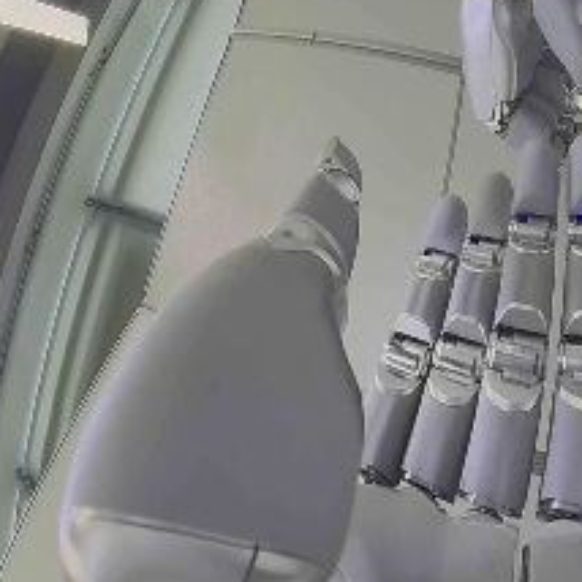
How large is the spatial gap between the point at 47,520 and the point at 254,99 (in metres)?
1.240

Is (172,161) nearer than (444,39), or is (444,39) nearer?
(444,39)

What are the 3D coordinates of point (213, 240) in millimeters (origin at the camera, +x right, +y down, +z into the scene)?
(-246, -126, 1145)

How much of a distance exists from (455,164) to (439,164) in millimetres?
46

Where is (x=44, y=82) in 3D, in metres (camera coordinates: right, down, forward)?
(-1.300, -0.846, 1.567)

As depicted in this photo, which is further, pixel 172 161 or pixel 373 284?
pixel 172 161

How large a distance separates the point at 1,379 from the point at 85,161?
1.057 meters

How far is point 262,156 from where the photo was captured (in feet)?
3.656

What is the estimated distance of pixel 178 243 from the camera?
119.4 cm

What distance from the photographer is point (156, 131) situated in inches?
72.12

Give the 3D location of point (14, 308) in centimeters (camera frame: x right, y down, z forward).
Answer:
(-146.4, 8.5, 165.2)

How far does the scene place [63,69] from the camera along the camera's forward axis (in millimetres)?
1535

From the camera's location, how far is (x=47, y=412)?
1.827m

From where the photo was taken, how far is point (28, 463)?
183.3 cm

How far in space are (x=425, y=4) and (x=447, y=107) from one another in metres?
0.314

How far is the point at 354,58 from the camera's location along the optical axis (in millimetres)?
1039

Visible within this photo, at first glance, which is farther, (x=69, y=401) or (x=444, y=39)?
(x=69, y=401)

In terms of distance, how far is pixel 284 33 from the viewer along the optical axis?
1132mm

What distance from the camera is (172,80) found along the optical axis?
72.67 inches

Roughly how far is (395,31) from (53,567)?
1672 millimetres

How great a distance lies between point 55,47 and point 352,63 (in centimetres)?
165.1
